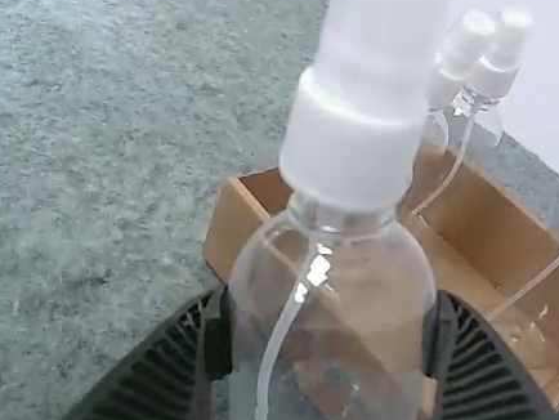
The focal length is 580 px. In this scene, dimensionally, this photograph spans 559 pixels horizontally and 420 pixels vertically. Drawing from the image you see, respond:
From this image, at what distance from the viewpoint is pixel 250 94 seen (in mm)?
398

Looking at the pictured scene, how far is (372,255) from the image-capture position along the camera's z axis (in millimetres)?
108

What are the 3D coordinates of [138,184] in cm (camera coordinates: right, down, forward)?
(-7.3, -1.3, 30.9)

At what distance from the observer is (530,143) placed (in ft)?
1.590

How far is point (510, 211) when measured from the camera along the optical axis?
0.324 m

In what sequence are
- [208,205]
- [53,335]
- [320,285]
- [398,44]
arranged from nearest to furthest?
[398,44]
[320,285]
[53,335]
[208,205]

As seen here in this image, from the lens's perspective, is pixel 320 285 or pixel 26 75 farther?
pixel 26 75

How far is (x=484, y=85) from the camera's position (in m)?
0.273

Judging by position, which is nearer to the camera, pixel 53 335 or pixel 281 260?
pixel 281 260

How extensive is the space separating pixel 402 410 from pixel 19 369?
0.164 m

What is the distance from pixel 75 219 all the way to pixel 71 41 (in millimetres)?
153

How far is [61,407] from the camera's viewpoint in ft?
0.738

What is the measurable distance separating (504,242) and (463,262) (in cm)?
2.7

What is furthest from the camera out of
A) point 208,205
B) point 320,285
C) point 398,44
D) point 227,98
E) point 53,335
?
point 227,98

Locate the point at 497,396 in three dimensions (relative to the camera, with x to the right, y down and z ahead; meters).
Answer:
(0.035, 0.030, 0.092)

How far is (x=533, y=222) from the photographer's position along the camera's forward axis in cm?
31.5

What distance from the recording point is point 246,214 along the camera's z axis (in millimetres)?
255

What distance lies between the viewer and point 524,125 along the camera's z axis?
0.485 m

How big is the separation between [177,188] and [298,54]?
0.657 feet

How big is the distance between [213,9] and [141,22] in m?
0.074

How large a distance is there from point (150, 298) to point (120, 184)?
0.071 meters

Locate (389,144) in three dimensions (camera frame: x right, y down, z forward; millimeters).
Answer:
(17, -10, 91)

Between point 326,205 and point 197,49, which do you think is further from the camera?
point 197,49
